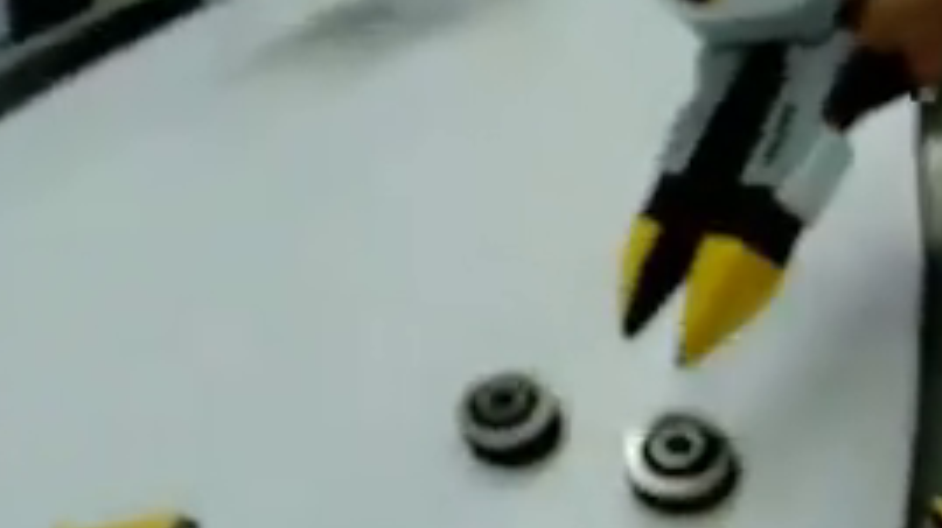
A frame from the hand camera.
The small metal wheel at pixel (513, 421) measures 4.2 centimeters across.
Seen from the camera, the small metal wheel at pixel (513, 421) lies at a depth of 29.3 centimeters.
